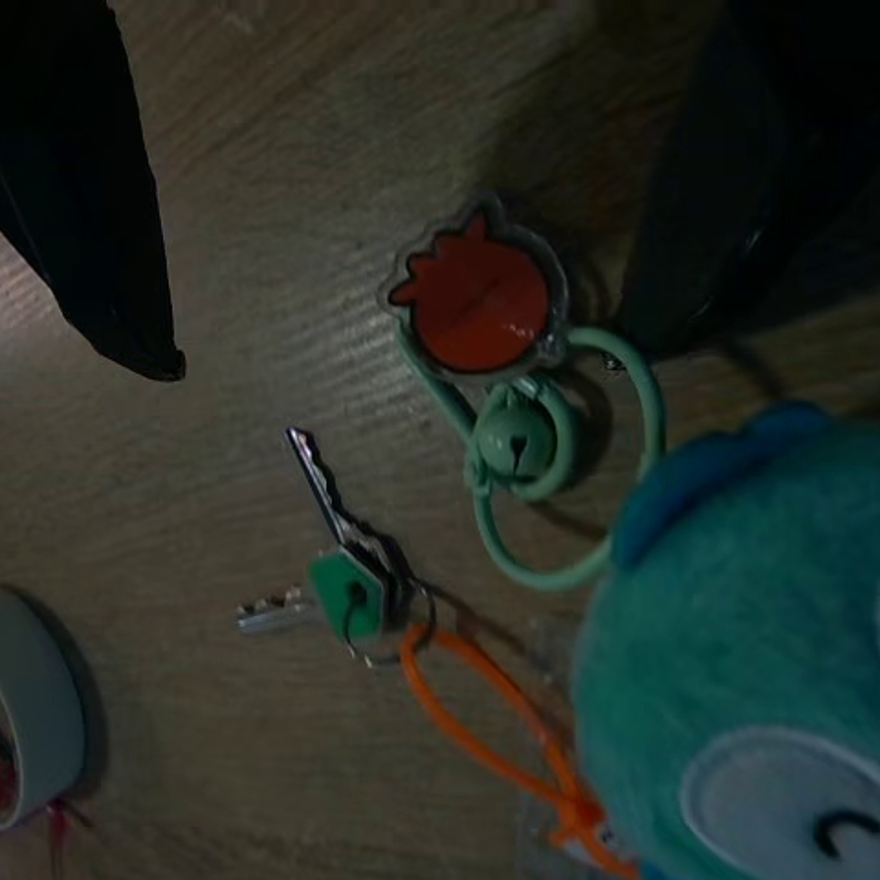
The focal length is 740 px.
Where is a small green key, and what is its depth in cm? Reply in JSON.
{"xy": [345, 585], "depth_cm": 15.8}
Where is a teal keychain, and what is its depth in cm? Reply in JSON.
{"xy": [475, 301], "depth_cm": 13.0}
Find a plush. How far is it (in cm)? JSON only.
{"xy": [748, 673], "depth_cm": 7.9}
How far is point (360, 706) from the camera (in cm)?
17.2
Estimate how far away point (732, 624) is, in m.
0.081
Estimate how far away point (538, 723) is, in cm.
14.2
